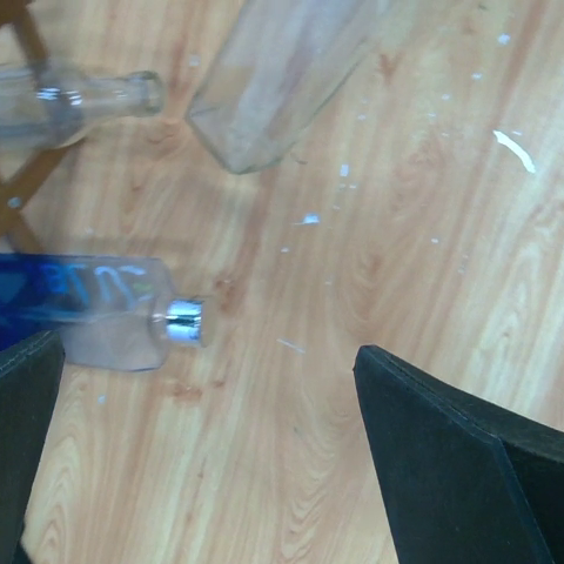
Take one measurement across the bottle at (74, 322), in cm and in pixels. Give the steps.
Physical size ~ 7.4 cm
Edge pixels: (73, 362), (78, 257)
Apparent size = sqrt((78 - 73)**2 + (362 - 257)**2) = 105 px
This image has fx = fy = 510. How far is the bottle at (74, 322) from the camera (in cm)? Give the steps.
Depth = focal length * physical size / apparent size = 510 * 7.4 / 105 = 35.9 cm
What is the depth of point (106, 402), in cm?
43.8
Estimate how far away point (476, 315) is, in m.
0.330
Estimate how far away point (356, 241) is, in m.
0.358
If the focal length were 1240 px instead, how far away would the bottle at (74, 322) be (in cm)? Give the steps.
Depth = focal length * physical size / apparent size = 1240 * 7.4 / 105 = 87.4 cm
